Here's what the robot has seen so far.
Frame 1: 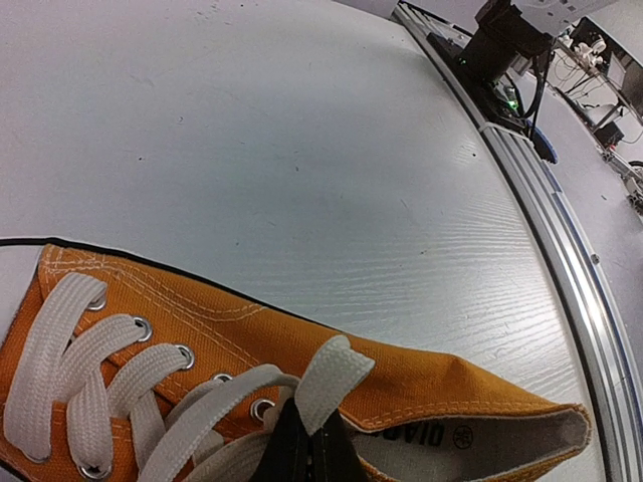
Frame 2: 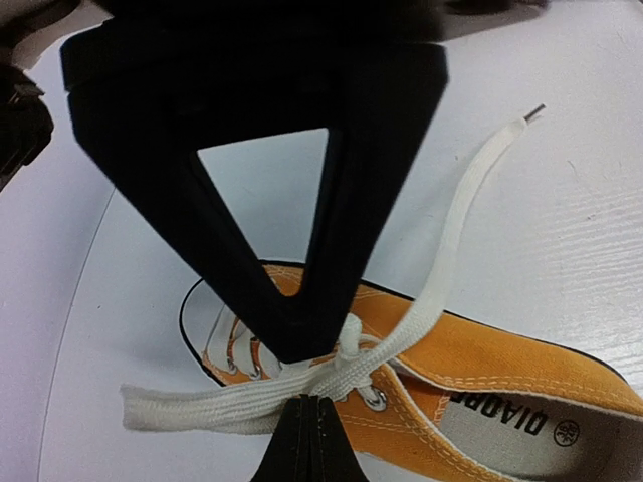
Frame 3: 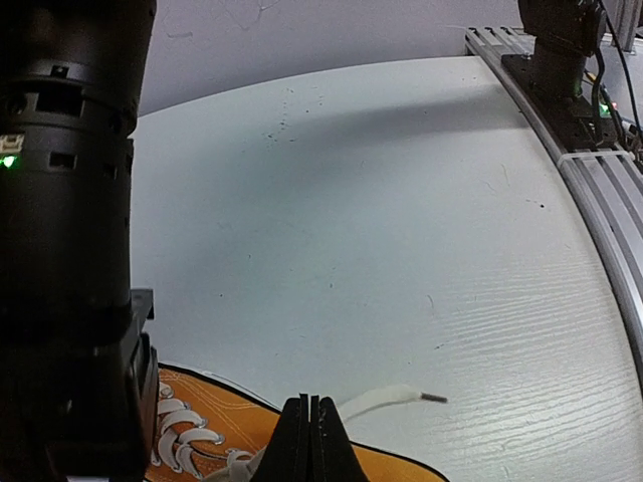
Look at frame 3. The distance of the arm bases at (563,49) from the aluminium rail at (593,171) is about 130 mm.
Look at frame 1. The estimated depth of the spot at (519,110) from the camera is 380 mm.
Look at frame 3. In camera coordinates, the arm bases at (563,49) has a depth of 248 mm.
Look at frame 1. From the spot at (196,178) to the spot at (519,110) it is 420 mm.
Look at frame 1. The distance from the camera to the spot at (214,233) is 160 mm.
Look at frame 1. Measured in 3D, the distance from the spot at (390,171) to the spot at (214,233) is 133 mm.
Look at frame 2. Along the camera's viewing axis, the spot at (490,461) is 105 mm out.
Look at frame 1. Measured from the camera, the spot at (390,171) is 233 mm away.
